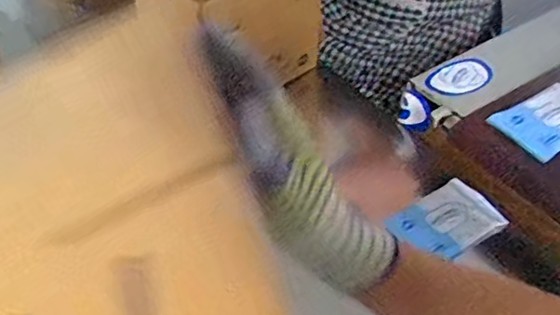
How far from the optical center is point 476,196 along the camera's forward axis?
2.449 feet

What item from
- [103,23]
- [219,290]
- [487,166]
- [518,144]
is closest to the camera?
[219,290]

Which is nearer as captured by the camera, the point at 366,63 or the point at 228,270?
the point at 228,270

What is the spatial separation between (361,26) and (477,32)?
0.240m

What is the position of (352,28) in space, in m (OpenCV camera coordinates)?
(0.139, -0.248, 1.104)

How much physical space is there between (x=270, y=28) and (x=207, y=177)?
0.733 meters

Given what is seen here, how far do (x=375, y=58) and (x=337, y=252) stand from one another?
77.4 centimetres

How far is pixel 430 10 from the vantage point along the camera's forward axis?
3.660 feet

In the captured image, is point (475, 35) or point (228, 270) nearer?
point (228, 270)

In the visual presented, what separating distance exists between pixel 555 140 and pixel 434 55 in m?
0.485

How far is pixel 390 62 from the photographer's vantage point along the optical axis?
41.80 inches

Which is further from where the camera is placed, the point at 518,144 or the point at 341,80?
the point at 341,80

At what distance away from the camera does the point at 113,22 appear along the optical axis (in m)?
1.338

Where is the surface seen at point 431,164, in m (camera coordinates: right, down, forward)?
(0.233, 0.011, 0.884)

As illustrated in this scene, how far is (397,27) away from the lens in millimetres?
1098

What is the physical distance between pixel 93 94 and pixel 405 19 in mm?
888

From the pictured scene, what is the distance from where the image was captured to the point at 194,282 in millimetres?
205

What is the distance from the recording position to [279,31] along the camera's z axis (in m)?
0.928

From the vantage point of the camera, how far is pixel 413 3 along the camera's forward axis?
110.7 cm

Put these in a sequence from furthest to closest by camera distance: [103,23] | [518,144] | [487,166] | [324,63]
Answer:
[103,23] > [324,63] > [487,166] > [518,144]

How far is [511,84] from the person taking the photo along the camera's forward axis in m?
1.324

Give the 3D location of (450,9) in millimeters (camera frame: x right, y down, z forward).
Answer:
(334, -288, 1121)
